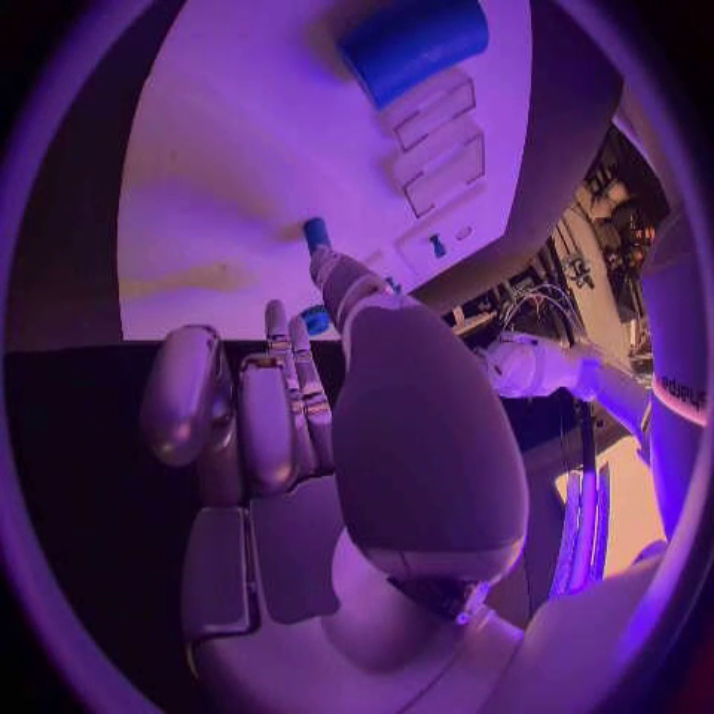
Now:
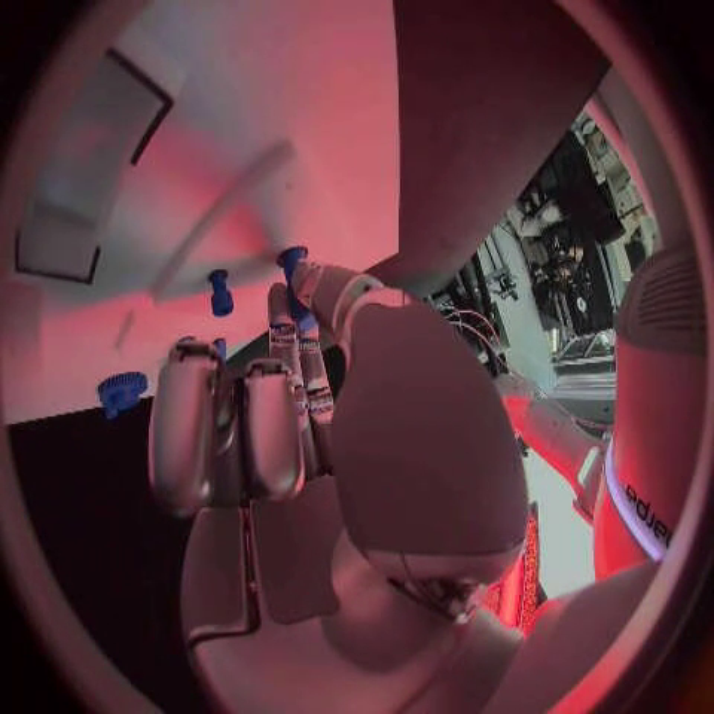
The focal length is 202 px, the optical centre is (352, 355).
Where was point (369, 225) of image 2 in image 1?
[495, 221]
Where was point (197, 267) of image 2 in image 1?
[430, 232]
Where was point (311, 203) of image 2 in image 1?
[480, 210]
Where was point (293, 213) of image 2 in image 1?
[473, 214]
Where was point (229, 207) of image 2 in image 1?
[457, 207]
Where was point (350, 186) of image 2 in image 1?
[494, 202]
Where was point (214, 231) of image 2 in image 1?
[447, 217]
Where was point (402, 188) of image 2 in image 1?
[513, 201]
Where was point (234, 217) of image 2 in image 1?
[456, 212]
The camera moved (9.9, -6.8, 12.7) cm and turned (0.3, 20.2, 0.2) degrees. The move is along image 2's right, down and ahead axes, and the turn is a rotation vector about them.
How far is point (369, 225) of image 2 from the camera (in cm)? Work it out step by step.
Match in image 1: (495, 221)
Lens distortion: too large to triangulate
Estimated depth ≈ 14.6 cm
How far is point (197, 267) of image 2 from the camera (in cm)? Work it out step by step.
Match in image 1: (430, 232)
Lens distortion: too large to triangulate
Estimated depth ≈ 8.9 cm
